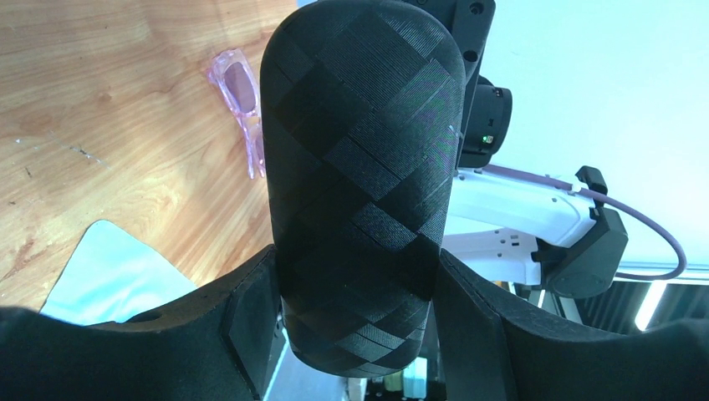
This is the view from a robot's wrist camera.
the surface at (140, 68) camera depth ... 269 millimetres
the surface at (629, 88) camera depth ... 603 millimetres
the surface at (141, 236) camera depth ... 273 millimetres
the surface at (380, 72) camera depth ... 94 millimetres
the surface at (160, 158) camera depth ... 291 millimetres
